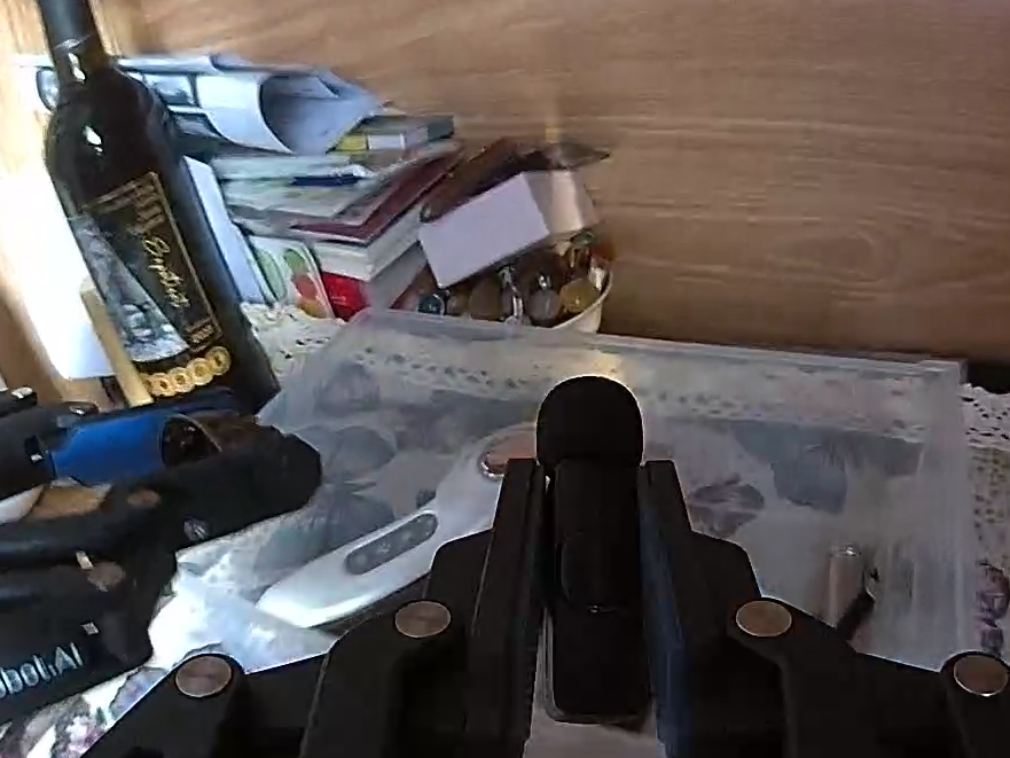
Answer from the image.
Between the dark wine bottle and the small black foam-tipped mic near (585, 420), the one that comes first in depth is the small black foam-tipped mic.
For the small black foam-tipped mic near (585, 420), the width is 18 mm.
